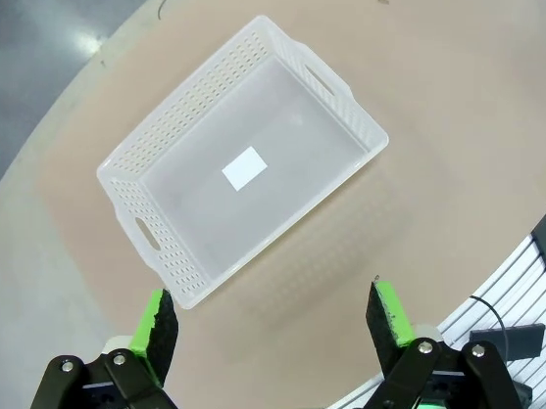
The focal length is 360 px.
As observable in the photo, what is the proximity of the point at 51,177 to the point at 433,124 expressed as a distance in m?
0.59

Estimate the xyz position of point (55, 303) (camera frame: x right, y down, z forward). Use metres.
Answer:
(-1.085, 0.504, 1.499)

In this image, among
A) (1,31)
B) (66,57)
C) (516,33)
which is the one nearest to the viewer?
(516,33)

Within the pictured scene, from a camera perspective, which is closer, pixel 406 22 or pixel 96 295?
pixel 406 22

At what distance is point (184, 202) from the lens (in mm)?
463

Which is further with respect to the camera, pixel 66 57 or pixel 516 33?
pixel 66 57

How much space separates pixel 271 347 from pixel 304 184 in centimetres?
21.1

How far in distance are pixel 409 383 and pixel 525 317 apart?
1.907 ft

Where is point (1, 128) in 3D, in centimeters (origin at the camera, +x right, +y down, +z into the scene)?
(-166.5, -46.4, 169.4)

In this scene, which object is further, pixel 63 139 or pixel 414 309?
pixel 63 139

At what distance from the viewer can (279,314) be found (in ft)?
1.41

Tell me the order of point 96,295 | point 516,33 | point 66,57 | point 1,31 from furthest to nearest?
point 1,31 > point 66,57 > point 96,295 > point 516,33

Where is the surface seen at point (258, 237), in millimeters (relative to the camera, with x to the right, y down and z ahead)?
(-18, 41, 439)

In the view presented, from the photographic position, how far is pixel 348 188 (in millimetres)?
419

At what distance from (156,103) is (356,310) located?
15.46 inches

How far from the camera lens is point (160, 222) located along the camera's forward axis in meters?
0.46

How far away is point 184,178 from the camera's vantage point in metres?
0.47

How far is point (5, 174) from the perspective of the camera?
1.65 metres

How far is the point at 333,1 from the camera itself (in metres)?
0.43

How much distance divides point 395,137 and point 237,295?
10.94 inches

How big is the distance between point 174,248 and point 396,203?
28.4cm

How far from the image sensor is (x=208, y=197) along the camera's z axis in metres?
0.46

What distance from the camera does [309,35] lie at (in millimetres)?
438
